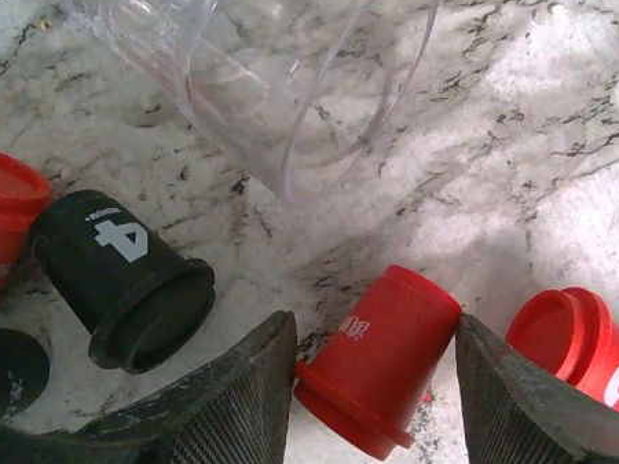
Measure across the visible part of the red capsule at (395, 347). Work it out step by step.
Actual size ~ 4.5 cm
Endpoints: (334, 430), (440, 288)
Size in pixels = sqrt((440 - 334)**2 + (430 - 288)**2) = 177 px
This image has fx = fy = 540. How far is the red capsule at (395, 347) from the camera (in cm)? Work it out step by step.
Distance = focal length * actual size / size in pixels = 540 * 4.5 / 177 = 13.7 cm
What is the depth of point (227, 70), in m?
0.11
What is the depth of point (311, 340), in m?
0.16
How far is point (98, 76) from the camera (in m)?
0.16
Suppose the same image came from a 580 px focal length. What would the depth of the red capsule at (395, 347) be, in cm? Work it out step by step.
Distance = focal length * actual size / size in pixels = 580 * 4.5 / 177 = 14.7 cm
